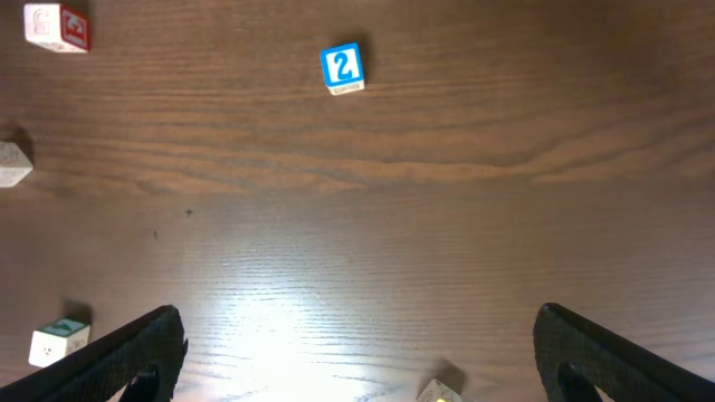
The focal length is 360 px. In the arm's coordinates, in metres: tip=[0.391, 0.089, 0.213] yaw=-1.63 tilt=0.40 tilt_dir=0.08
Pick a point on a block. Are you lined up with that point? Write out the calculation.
Block: at (341, 61)
Spot straight below the gripper: (370, 230)
Offset right in the image ≈ -0.022 m
Offset up in the image ≈ 0.134 m
Image right, in the arm's axes = (cos(yaw), sin(yaw)) = (cos(-1.63), sin(-1.63)) = (-0.059, -0.998)
Image up, in the arm's axes = (-sin(yaw), cos(yaw)) = (0.998, -0.059)
Move = offset right × image right + offset up × image up = -0.022 × (-0.059, -0.998) + 0.134 × (0.998, -0.059) = (0.135, 0.014) m
New position = tip + move = (0.391, 0.089) + (0.135, 0.014) = (0.526, 0.103) m
Length of the move = √(0.135² + 0.014²) = 0.136 m
Lined up (within 0.02 m)? 0.136 ≥ 0.02, so no
